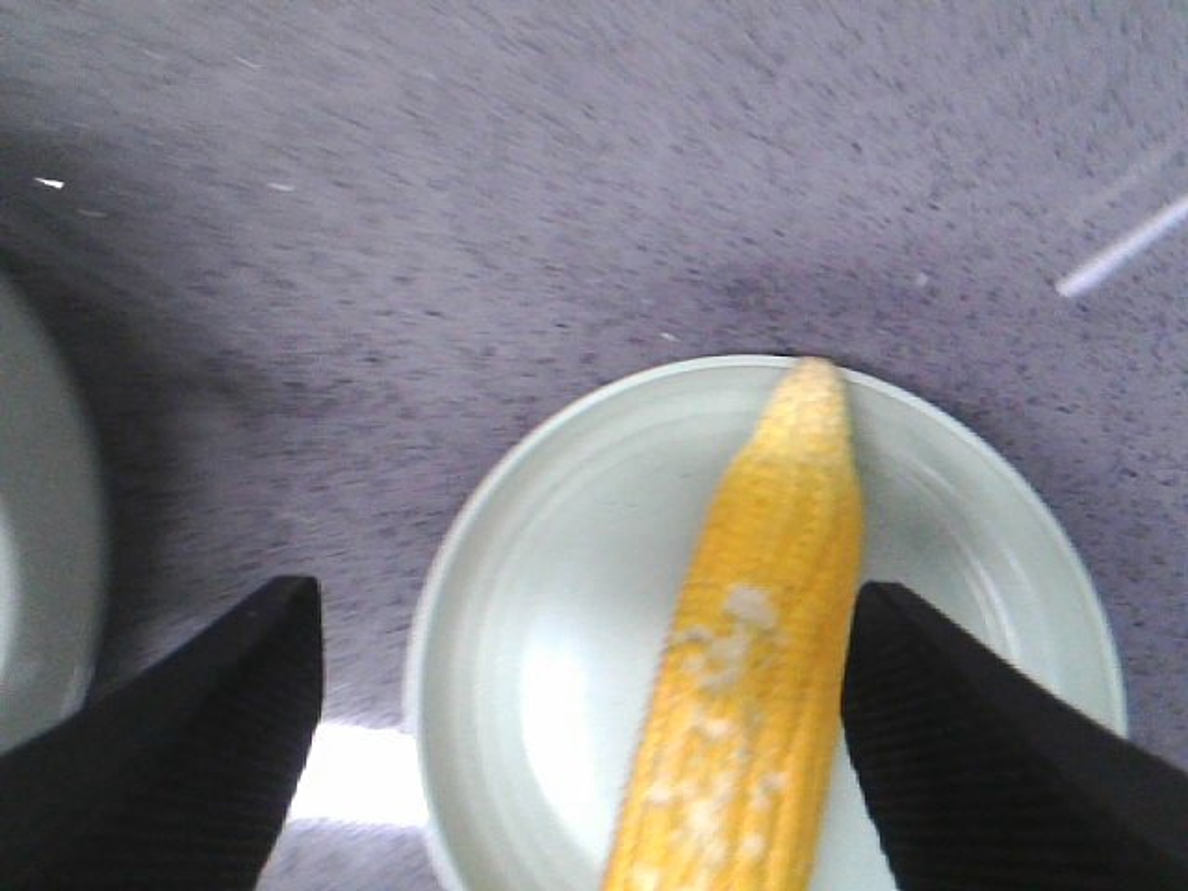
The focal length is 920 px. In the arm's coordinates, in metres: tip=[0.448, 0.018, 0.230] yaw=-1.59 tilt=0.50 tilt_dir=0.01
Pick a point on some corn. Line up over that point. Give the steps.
Corn: pixel (724, 799)
Going straight down, the gripper lands at: (596, 582)
Offset right in the image: about 0.033 m
Offset up in the image: about -0.051 m
Image right, in the arm's axes = (cos(yaw), sin(yaw)) = (cos(-1.59), sin(-1.59)) = (-0.019, -1.000)
Image up, in the arm's axes = (-sin(yaw), cos(yaw)) = (1.000, -0.019)
Move = offset right * image right + offset up * image up = 0.033 * (-0.019, -1.000) + (-0.051) * (1.000, -0.019) = (-0.052, -0.032) m
New position = tip + move = (0.448, 0.018) + (-0.052, -0.032) = (0.396, -0.014) m
Distance to move = sqrt((-0.052)^2 + (-0.032)^2) = 0.061 m
Lined up before the move (within 0.02 m)? 0.061 >= 0.02, so no
